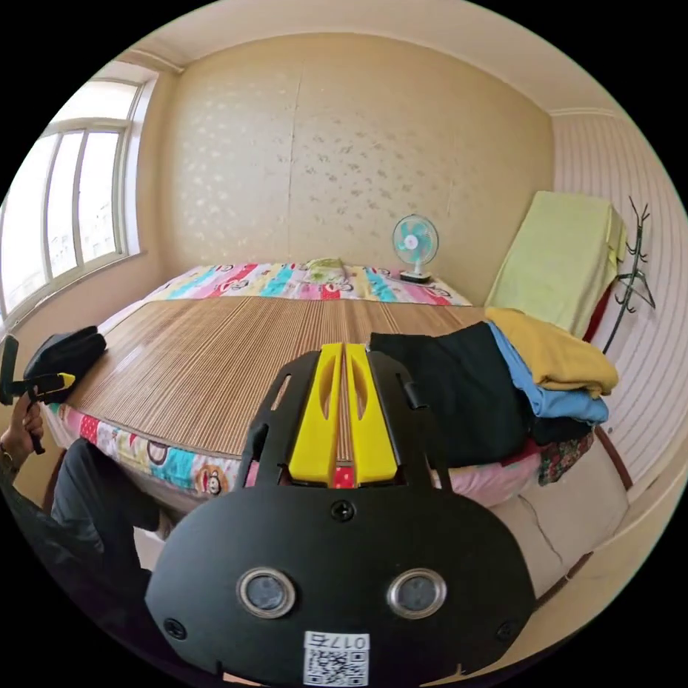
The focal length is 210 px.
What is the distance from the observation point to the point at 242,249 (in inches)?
59.05

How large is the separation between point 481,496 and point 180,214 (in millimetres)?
2509

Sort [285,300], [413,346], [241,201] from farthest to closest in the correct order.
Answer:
[241,201], [285,300], [413,346]

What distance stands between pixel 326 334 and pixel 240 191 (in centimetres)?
151.1

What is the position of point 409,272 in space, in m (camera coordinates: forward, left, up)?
(1.504, -0.503, 0.556)

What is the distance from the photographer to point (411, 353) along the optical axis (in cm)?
47.1

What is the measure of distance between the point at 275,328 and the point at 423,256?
117.8 cm

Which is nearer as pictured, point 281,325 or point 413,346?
point 413,346

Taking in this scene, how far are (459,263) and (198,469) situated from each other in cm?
211.4

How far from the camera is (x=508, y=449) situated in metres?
0.28

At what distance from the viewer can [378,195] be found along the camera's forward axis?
1358 mm

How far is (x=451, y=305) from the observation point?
106.1 cm

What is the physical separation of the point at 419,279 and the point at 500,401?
122.3 centimetres

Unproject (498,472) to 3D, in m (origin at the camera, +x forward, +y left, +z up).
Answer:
(0.317, -0.332, -0.271)

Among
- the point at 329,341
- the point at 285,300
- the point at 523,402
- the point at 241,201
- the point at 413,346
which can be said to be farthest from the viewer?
the point at 241,201

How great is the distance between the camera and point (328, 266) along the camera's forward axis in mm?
1384

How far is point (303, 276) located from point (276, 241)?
49.4 cm

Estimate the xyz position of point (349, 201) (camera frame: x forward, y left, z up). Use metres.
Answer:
(1.379, -0.048, 1.090)

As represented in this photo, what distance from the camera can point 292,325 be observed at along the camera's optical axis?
0.75 metres

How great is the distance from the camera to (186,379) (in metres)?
0.45

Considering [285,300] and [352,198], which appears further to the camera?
[352,198]

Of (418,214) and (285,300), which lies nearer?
(285,300)

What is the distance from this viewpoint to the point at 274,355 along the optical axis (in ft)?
1.94
